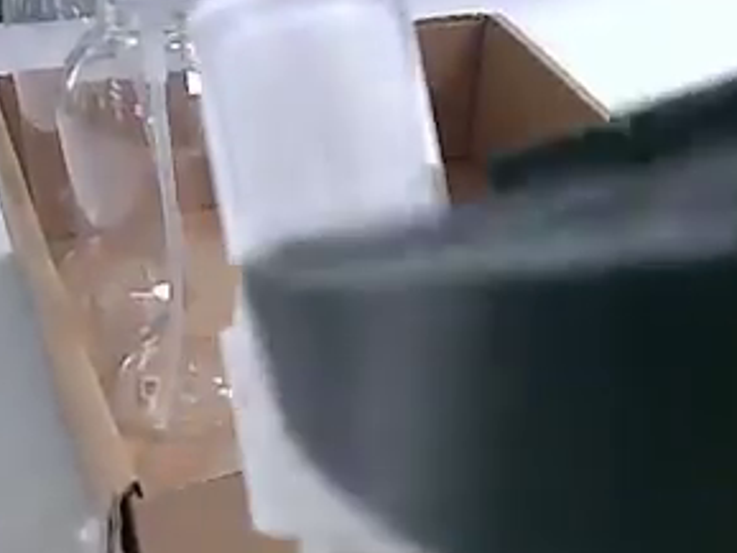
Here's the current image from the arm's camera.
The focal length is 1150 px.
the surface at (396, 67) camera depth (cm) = 9.1
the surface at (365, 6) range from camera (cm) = 9.0
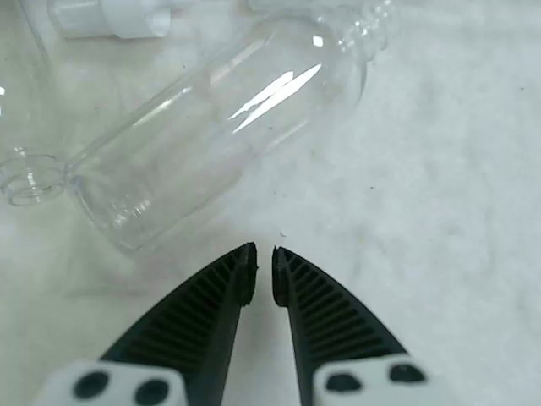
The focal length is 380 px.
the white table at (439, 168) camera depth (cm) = 18.9
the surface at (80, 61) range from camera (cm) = 19.3
